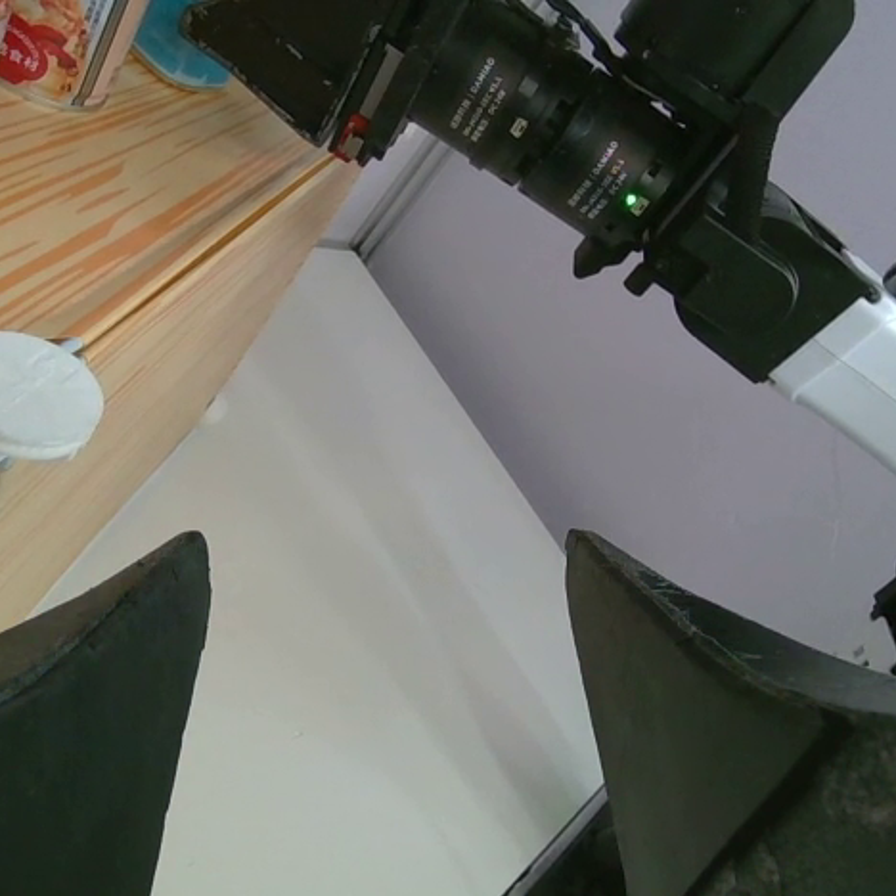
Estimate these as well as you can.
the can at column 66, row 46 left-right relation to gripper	left
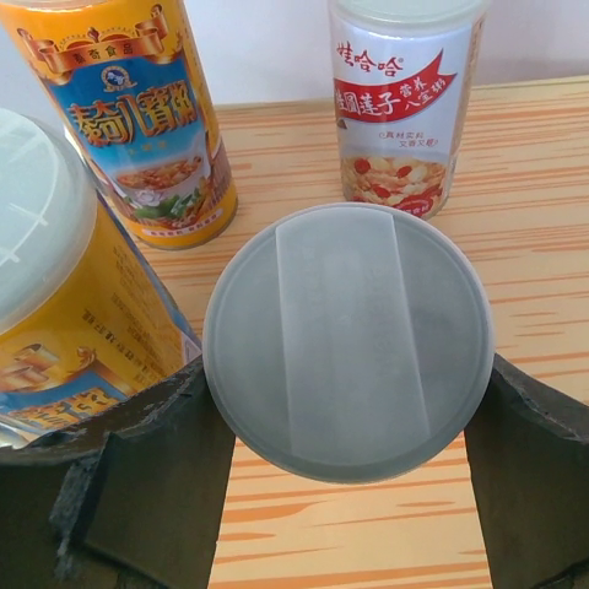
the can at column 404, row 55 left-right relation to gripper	right
